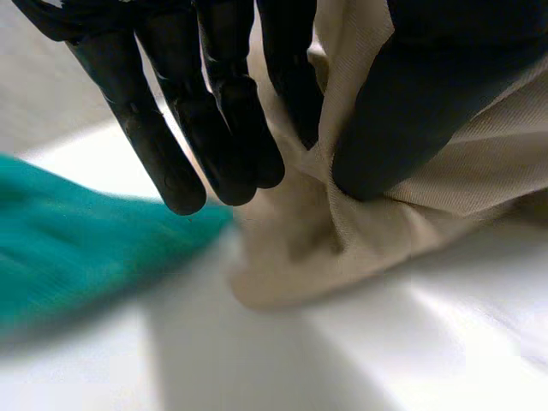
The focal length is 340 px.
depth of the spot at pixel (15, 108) approx. 54.6 centimeters
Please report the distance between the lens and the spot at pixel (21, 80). approx. 53.8 centimeters
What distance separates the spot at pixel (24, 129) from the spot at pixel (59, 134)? approx. 5.0 centimeters
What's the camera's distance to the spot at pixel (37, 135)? approx. 57.4 centimeters
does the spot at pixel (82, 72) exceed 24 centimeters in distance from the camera yes
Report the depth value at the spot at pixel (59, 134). approx. 59.0 centimeters
